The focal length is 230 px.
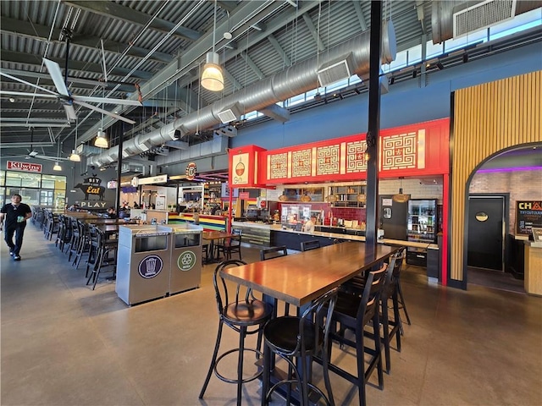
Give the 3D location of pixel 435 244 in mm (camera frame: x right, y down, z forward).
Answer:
(3774, 941, 5238)

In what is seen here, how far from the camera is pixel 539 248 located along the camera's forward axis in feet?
13.6

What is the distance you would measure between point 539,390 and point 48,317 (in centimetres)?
518

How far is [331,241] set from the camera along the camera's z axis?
21.1 ft

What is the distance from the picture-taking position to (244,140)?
33.2 feet

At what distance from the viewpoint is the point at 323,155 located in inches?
257

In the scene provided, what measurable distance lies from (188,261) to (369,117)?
3751 millimetres

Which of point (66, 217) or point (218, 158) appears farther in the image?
point (218, 158)

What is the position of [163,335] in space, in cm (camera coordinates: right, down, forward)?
(-122, 150, 259)

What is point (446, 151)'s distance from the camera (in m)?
4.75

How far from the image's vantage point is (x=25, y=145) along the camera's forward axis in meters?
12.3

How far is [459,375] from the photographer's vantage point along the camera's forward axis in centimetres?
209

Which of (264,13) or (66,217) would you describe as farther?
(66,217)

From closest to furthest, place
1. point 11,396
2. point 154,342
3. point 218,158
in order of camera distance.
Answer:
1. point 11,396
2. point 154,342
3. point 218,158

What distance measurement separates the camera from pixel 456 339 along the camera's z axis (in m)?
2.69

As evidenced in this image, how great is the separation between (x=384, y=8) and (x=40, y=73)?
24.8 feet

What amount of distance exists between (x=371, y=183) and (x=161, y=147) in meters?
10.7

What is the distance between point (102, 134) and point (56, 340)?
6.54 meters

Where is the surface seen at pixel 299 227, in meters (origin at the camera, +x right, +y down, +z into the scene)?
(0.89, 0.76, 7.16)

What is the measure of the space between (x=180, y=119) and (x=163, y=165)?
8667mm

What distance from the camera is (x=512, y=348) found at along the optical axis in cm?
253

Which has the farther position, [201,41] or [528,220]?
[528,220]

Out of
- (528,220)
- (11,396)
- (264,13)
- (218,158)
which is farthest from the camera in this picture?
(218,158)
